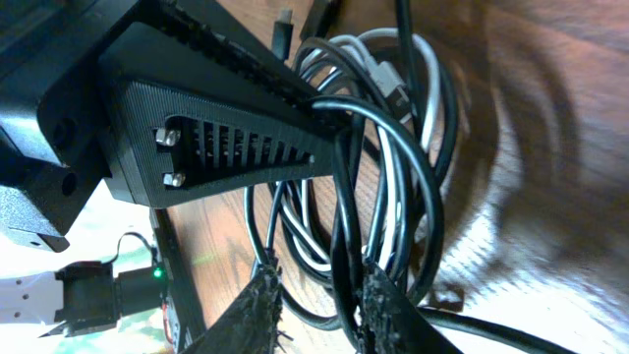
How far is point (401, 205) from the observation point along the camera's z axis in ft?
0.35

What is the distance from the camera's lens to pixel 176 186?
0.356ft

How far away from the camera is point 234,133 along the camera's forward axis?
3.88 inches

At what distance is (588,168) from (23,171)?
139 millimetres

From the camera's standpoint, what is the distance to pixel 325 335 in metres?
0.19

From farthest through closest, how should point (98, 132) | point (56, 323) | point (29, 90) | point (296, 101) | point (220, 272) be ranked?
point (56, 323) → point (220, 272) → point (296, 101) → point (98, 132) → point (29, 90)

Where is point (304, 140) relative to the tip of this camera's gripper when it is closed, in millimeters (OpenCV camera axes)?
(-2, -46, 8)

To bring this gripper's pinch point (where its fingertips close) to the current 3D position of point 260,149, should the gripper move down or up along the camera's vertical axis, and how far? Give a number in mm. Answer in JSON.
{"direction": "up", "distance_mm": 43}

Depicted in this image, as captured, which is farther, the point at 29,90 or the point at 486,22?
the point at 486,22

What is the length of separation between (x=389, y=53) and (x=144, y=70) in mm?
98

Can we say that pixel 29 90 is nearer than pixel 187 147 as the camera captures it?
Yes

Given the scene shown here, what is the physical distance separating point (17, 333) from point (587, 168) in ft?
1.62

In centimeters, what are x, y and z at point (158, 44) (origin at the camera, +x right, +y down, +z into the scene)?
(-4.1, -3.5, 8.5)

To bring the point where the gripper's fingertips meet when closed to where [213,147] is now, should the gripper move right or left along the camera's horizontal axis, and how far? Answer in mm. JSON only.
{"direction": "left", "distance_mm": 32}

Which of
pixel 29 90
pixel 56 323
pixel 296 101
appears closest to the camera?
pixel 29 90

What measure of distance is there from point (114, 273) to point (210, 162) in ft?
1.45

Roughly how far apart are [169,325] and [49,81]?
1.542 feet

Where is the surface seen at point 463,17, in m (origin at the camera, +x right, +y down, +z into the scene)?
(0.052, -0.054, 0.109)

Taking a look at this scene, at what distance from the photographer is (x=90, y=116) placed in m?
0.08

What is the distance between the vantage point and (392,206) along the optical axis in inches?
4.41

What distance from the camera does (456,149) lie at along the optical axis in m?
0.11

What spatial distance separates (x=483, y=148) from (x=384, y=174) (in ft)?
0.11

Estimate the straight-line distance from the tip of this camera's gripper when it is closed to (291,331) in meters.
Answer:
0.15

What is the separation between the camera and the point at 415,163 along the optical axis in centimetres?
9.1

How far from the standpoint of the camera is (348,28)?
15.7 centimetres

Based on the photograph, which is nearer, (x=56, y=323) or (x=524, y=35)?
(x=524, y=35)

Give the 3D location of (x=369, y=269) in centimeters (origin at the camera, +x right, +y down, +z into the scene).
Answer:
(1.6, 2.6, 8.8)
